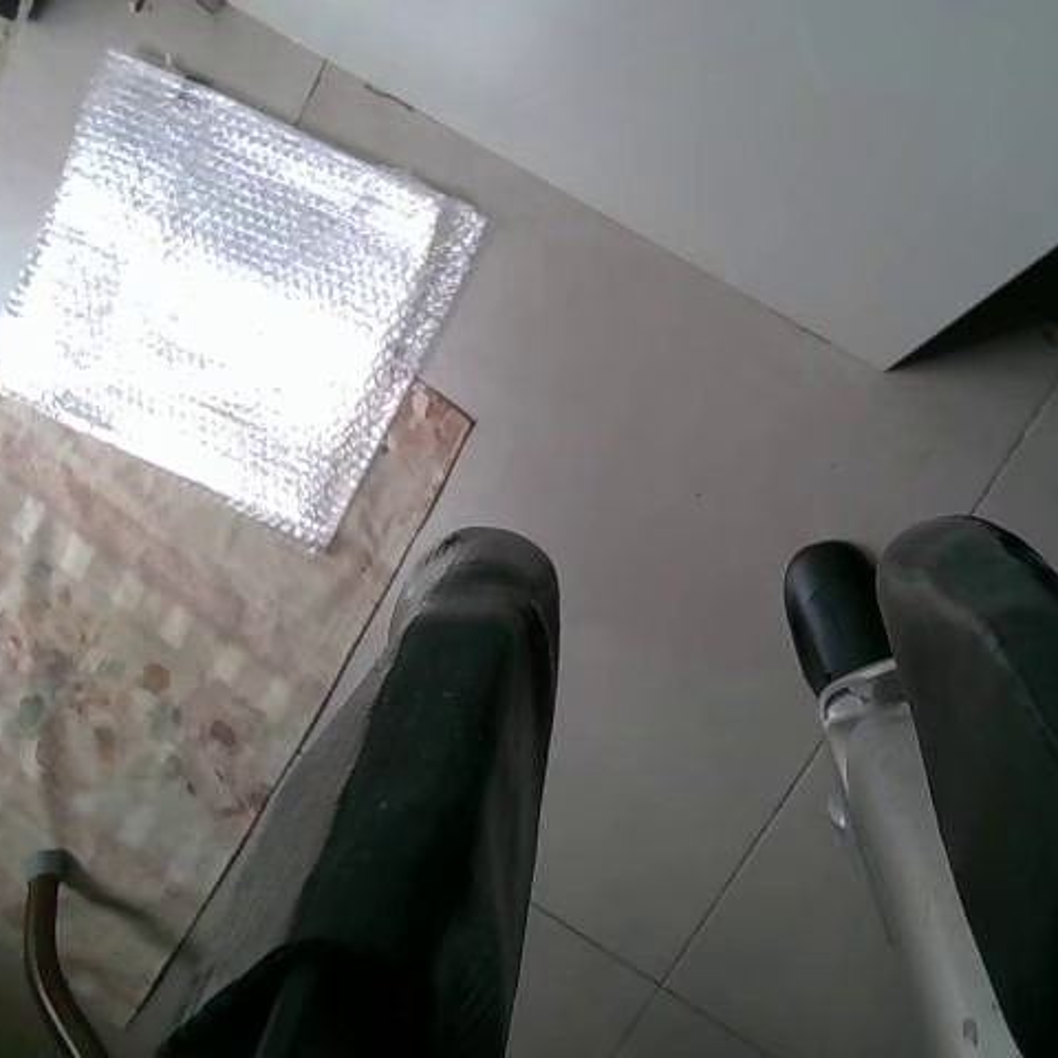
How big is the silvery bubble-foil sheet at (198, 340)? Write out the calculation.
Physical size ≈ 29.0 cm
Opposite edges: (140, 458), (301, 134)
Size in the image = sqrt((301 - 140)^2 + (458 - 134)^2) = 362 px
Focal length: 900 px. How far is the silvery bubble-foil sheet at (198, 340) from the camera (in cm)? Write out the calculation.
Distance from the camera = focal length * physical size / size in the image = 900 * 29.0 / 362 = 72.1 cm
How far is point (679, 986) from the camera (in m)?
0.715
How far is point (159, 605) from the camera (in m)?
0.743
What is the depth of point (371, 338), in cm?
68.8
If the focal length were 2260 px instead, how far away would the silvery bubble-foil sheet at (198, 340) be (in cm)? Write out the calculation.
Distance from the camera = focal length * physical size / size in the image = 2260 * 29.0 / 362 = 181.0 cm
